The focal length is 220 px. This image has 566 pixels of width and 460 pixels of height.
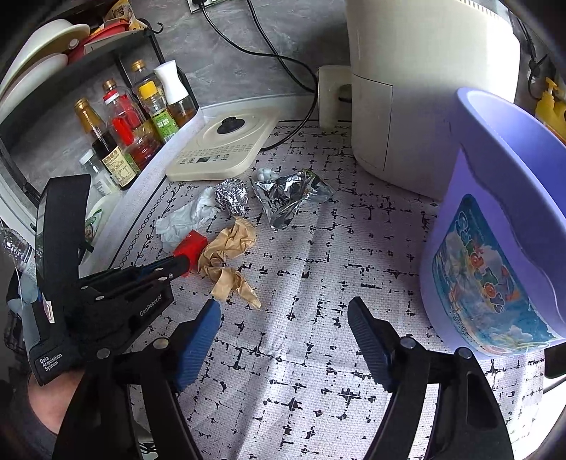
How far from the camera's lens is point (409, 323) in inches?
6.41

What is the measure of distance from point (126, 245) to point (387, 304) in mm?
375

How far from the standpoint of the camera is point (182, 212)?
284 mm

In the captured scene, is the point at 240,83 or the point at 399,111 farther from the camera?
the point at 240,83

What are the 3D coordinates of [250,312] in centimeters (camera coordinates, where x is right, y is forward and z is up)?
(-3.1, 19.9, -6.7)

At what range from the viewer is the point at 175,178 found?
32.4 cm

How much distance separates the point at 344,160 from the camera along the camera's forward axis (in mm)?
293

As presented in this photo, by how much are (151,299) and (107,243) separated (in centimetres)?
27.0

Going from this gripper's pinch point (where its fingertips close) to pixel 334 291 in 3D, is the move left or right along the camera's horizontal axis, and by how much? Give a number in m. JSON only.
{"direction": "right", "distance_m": 0.047}

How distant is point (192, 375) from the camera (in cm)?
7.1

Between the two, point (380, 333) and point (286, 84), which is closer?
point (380, 333)

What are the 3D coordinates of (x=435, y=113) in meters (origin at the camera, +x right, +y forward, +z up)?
(0.143, 0.138, 0.121)

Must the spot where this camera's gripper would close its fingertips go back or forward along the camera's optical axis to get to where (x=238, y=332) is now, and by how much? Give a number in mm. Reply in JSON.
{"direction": "forward", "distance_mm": 61}

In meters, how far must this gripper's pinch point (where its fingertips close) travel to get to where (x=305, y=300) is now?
0.072

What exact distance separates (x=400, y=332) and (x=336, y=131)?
336 mm

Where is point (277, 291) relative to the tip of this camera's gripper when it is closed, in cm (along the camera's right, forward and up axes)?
(-0.7, 7.6, -1.0)

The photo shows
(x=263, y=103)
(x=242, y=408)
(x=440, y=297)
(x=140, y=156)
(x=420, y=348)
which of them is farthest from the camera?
(x=263, y=103)

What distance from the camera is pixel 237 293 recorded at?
0.214 m

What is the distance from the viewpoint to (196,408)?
150mm

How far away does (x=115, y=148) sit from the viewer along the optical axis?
12.83 inches

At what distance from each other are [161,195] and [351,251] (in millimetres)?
328

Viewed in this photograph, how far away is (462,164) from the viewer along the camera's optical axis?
0.272 feet

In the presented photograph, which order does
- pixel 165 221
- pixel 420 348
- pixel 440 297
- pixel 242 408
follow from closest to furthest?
pixel 420 348, pixel 440 297, pixel 242 408, pixel 165 221

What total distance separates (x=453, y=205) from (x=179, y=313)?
263 mm

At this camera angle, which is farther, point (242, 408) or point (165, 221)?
point (165, 221)

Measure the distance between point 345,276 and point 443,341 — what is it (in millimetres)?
118

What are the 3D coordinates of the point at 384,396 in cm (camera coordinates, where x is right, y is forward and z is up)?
(8.5, 13.3, -12.8)
